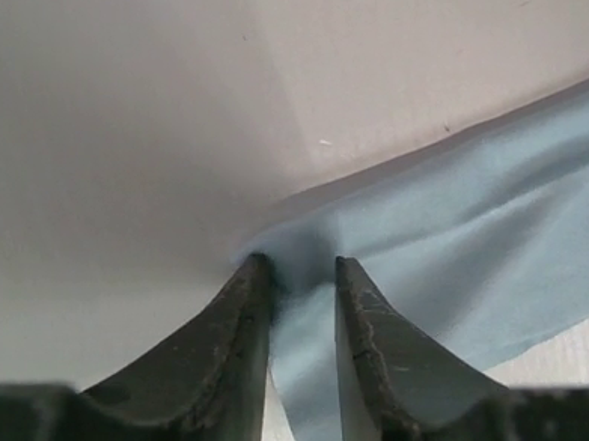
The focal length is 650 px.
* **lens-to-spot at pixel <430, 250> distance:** 163 mm.
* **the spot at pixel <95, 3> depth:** 127 mm.
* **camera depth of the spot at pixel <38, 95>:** 130 mm.
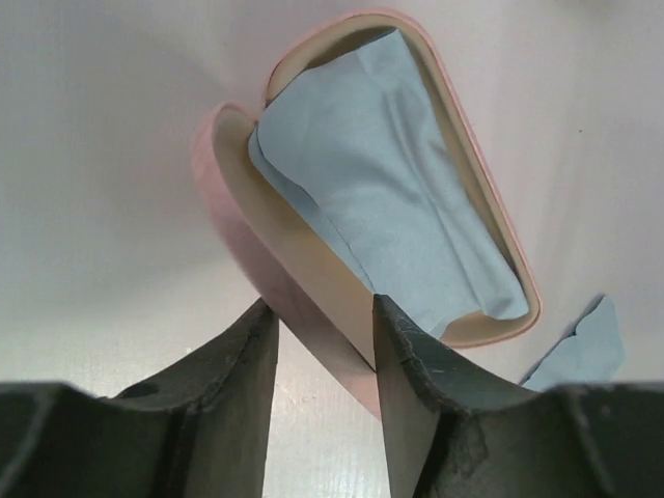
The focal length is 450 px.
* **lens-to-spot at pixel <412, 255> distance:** 197 mm.
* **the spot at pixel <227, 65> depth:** 155 mm.
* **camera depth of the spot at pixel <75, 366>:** 147 mm.
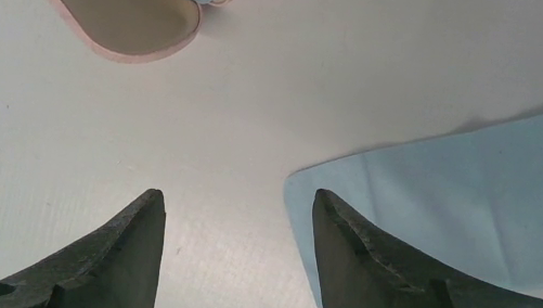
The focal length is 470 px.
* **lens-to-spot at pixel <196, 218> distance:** 240 mm.
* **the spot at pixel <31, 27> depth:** 259 mm.
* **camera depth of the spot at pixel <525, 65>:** 193 mm.
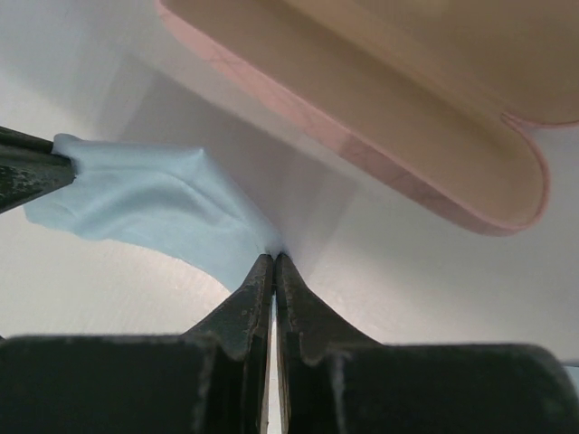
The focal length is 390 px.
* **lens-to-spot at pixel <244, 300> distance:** 97 mm.
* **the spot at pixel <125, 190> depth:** 155 mm.
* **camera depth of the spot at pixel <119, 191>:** 156 mm.
